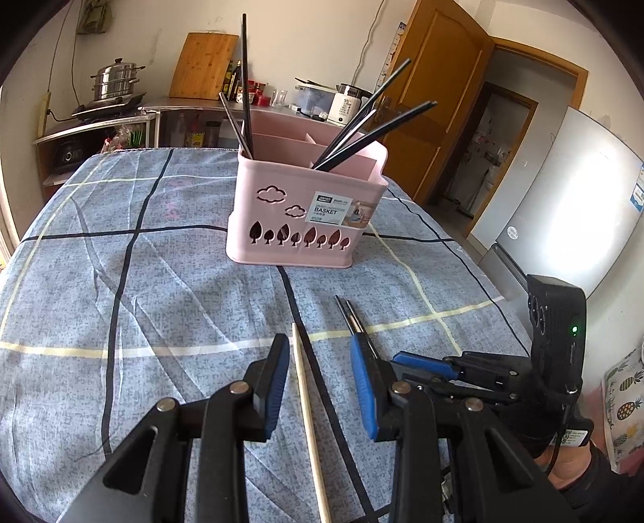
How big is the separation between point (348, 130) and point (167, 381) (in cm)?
23.6

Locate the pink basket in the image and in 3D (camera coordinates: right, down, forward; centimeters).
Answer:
(298, 217), at (-1.9, -5.6, 23.1)

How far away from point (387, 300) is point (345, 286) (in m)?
0.051

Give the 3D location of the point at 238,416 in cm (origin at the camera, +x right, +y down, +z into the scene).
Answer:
(-2.5, 4.4, 6.7)

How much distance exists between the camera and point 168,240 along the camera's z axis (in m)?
0.230

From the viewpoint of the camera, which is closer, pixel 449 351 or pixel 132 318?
pixel 132 318

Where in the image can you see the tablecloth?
(160,306)

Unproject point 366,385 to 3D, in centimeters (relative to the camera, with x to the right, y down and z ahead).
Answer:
(1.8, 3.9, 8.3)

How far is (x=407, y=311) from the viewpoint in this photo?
0.267 m

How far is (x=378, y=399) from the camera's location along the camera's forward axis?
7.3 cm

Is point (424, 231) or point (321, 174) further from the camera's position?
point (424, 231)

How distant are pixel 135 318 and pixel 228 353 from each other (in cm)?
8.4

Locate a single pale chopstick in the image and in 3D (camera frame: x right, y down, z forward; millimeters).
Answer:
(308, 418), at (-7, 99, 153)

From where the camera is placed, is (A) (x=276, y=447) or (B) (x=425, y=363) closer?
(A) (x=276, y=447)

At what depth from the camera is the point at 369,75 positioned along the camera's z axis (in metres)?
1.274

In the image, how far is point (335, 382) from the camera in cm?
18.1

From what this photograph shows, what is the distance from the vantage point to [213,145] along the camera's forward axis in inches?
48.04

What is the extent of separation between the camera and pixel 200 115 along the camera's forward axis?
1.052 m

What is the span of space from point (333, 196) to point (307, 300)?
0.327 feet

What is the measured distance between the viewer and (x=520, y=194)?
1893 mm
